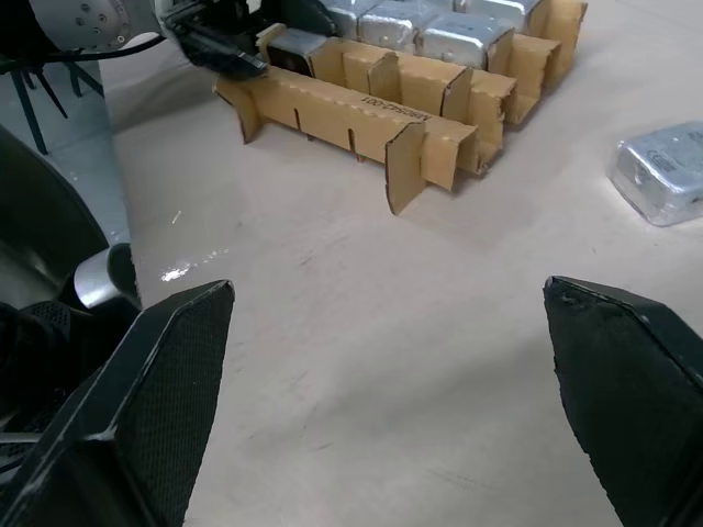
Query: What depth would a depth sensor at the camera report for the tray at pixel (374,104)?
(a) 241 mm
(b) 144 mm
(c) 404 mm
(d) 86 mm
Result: a
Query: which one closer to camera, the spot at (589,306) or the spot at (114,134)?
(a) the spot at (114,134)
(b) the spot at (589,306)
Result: b
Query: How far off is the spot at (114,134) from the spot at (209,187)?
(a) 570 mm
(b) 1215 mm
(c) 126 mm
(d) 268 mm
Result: c
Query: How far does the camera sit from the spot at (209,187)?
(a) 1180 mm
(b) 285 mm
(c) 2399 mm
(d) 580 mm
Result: b
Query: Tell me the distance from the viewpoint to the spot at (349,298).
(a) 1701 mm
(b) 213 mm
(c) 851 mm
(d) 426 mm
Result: b
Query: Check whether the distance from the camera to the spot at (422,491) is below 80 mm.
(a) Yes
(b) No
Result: b
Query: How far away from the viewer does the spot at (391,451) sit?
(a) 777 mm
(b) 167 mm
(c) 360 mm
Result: b
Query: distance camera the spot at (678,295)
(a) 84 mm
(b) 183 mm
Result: b
